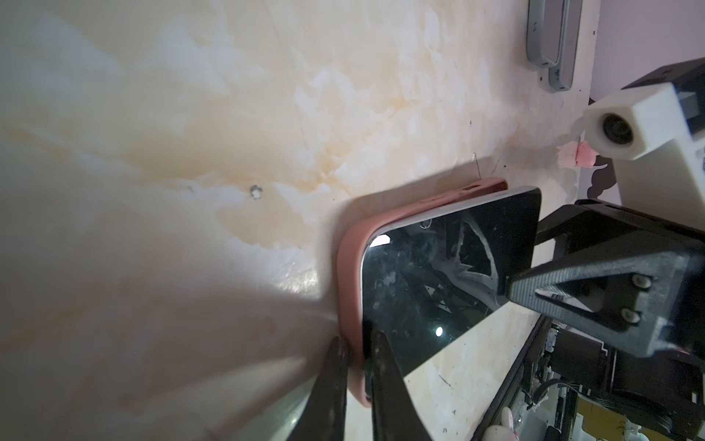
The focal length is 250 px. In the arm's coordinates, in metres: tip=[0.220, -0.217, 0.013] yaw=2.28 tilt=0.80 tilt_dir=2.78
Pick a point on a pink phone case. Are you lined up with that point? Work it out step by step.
Pink phone case: pixel (351, 267)
Spot straight below the gripper: (354, 352)
Offset right in the image ≈ -0.004 m
Offset up in the image ≈ 0.032 m
Image right, in the arm's axes = (cos(yaw), sin(yaw)) = (cos(2.28), sin(2.28)) = (-0.651, 0.759)
Image up, in the arm's axes = (-sin(yaw), cos(yaw)) = (-0.759, -0.651)
Move = offset right × image right + offset up × image up = -0.004 × (-0.651, 0.759) + 0.032 × (-0.759, -0.651) = (-0.022, -0.024) m
Goal = tip + move = (0.220, -0.217) + (-0.022, -0.024) = (0.198, -0.241) m
Length of the move = √((-0.022)² + (-0.024)²) = 0.033 m
Lined up (within 0.02 m)? 0.033 ≥ 0.02, so no
